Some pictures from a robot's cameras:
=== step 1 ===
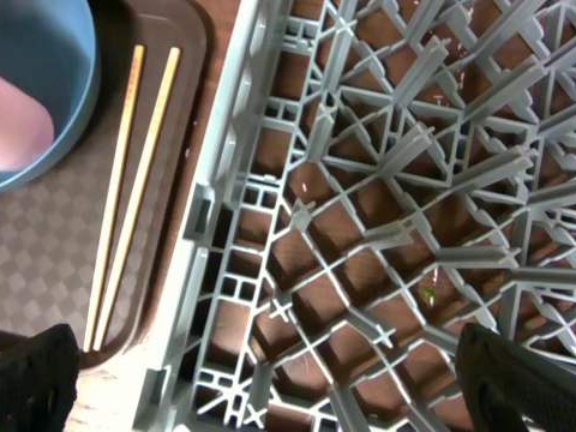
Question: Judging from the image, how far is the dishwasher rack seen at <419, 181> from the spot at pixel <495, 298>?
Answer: around 3.7 inches

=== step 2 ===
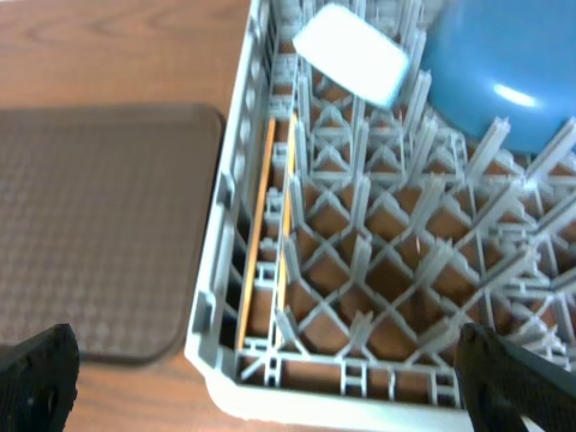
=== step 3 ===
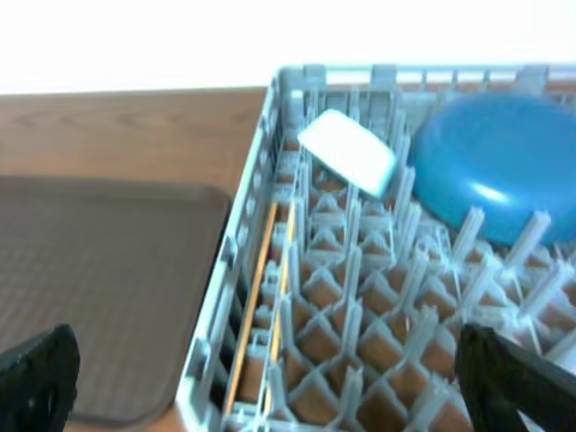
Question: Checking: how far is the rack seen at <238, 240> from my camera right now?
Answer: around 13.8 inches

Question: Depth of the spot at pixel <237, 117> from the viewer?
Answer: around 25.1 inches

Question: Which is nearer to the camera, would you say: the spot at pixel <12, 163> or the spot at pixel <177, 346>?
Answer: the spot at pixel <177, 346>

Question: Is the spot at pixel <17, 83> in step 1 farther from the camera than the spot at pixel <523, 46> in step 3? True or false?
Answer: false

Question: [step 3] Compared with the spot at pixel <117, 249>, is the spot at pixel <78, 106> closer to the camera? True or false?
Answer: false

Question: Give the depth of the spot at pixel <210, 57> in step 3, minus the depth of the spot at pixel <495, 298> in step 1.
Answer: 15.1 inches

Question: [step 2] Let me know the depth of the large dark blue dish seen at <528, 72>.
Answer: around 13.0 inches

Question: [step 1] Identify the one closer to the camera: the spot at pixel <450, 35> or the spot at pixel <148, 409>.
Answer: the spot at pixel <148, 409>

